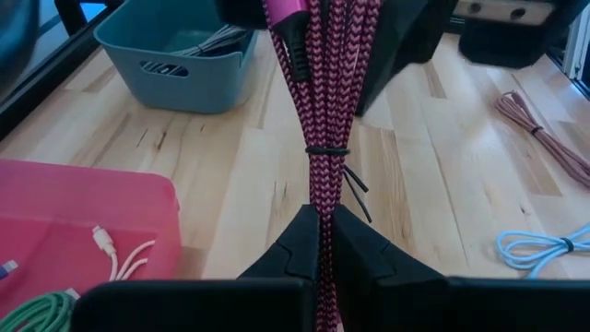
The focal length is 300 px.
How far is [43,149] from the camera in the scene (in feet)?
0.95

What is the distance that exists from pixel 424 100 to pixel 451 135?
0.07m

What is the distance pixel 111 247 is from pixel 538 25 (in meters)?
0.30

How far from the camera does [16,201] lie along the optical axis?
223 millimetres

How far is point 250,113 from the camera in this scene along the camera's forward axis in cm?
35.1

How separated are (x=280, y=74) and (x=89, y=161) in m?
0.25

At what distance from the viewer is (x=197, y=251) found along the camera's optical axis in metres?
0.24

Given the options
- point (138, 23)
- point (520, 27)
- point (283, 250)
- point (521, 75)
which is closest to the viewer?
point (283, 250)

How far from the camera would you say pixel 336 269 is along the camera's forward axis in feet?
0.29

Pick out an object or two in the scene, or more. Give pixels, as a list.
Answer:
- magenta braided USB cable (323,120)

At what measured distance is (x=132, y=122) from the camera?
32.3 centimetres

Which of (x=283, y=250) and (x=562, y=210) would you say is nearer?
(x=283, y=250)

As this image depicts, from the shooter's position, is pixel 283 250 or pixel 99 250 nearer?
pixel 283 250

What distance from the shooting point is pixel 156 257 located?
0.19 meters

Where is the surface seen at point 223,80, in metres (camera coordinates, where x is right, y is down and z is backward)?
(-0.075, -0.089, -0.302)

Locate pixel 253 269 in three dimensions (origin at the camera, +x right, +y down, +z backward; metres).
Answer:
(-0.009, 0.021, -0.063)

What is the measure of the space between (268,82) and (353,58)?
317mm

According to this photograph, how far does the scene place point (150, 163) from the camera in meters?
0.29
